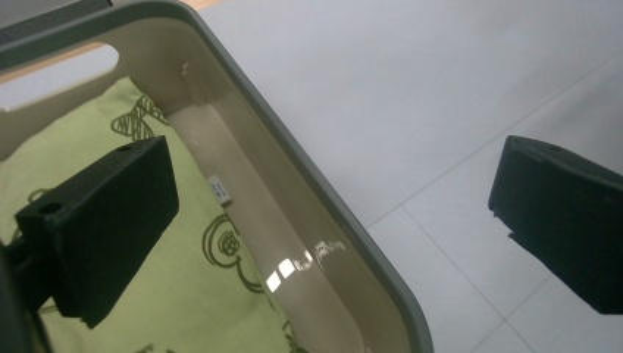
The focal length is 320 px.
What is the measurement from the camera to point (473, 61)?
301 mm

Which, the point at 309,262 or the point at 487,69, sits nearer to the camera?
the point at 309,262

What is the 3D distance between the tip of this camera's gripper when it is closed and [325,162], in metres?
0.14

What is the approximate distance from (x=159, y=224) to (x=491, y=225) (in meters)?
0.21

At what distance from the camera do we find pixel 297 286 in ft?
0.65

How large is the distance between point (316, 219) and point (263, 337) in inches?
2.61

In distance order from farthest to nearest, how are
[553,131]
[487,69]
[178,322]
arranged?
[487,69] → [553,131] → [178,322]

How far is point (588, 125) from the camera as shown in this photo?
261mm

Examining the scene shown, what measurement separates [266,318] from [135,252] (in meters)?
0.11

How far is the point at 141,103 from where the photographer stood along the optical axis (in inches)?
8.67

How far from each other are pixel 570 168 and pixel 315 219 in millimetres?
113

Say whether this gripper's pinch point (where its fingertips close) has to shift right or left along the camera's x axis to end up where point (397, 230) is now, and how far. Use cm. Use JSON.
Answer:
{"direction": "right", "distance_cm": 5.4}

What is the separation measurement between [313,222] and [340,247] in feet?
0.09

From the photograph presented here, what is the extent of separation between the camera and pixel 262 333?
0.16 meters

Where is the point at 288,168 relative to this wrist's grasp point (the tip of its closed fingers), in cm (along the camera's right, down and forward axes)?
(-1.6, 0.0, 5.4)

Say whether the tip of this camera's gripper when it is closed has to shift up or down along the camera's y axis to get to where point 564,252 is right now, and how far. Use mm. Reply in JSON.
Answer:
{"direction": "down", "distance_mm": 21}

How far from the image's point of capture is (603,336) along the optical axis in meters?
0.18

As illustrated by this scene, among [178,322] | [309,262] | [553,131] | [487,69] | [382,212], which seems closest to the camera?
[178,322]

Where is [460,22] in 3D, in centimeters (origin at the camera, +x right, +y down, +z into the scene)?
(15.5, -16.0, 33.0)

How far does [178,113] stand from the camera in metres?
0.27

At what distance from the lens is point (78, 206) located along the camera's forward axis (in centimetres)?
5.7

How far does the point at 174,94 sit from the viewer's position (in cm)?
25.7

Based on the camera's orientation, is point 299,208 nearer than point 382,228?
Yes

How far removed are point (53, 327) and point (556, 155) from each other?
20.8cm

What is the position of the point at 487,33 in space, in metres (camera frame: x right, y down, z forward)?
(0.178, -0.146, 0.321)

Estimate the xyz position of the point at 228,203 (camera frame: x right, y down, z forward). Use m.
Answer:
(-0.059, 0.019, 0.225)

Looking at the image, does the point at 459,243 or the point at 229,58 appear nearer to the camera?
the point at 229,58
